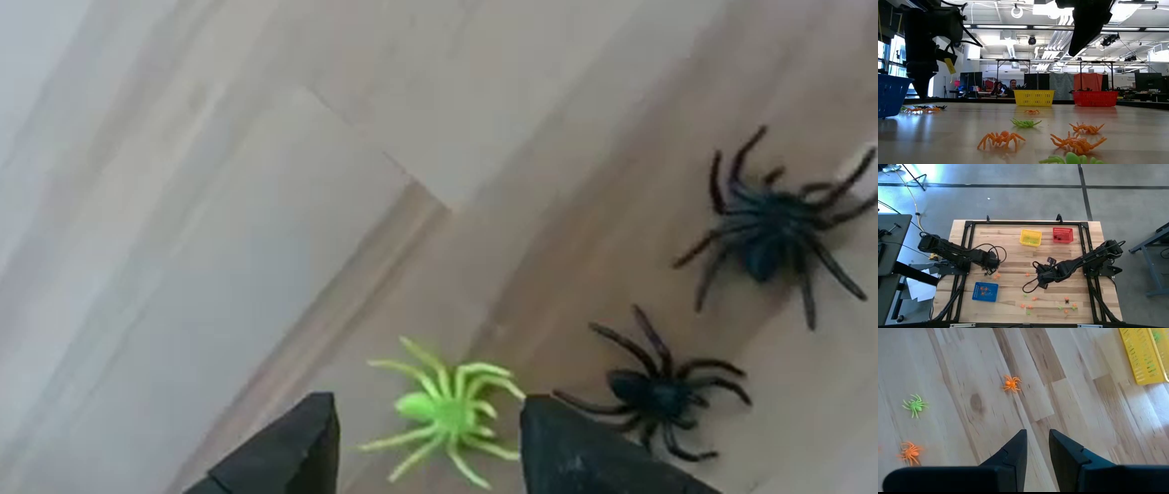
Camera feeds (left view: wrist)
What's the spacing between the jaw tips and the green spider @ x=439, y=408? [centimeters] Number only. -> 2.5
